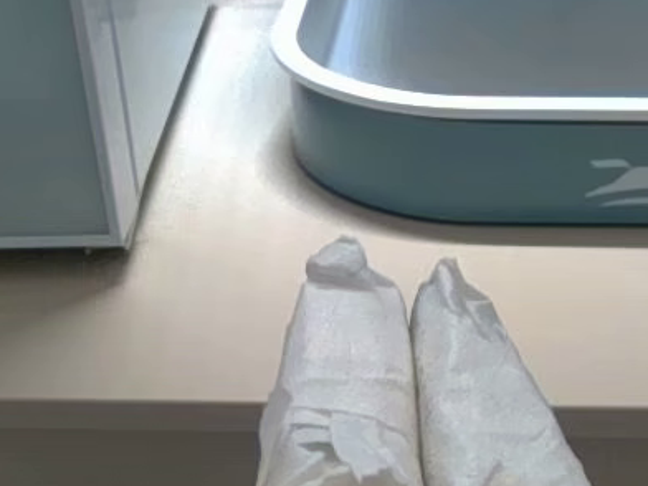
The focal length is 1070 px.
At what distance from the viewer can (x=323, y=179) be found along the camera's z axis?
21.29 inches

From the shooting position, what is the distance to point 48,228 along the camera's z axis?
18.53 inches

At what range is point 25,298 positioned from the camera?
0.465m

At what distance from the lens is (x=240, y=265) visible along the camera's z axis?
1.589 feet

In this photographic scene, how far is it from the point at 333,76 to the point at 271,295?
11.5 centimetres

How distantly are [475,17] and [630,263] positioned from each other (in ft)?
1.022

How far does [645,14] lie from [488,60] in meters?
0.128

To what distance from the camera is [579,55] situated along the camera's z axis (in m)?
0.688

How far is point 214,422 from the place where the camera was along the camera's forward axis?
0.404 m

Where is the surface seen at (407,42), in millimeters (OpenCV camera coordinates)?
(52, -125, 710)

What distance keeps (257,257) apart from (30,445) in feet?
0.438

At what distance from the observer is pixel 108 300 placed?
0.463 m

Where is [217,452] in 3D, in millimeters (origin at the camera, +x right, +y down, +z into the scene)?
(-42, 82, 412)

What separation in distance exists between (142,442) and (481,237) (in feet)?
0.606

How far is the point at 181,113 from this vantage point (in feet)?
2.017

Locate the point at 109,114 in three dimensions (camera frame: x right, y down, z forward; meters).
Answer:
(-0.090, -0.052, 0.458)

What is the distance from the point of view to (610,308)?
1.469 feet
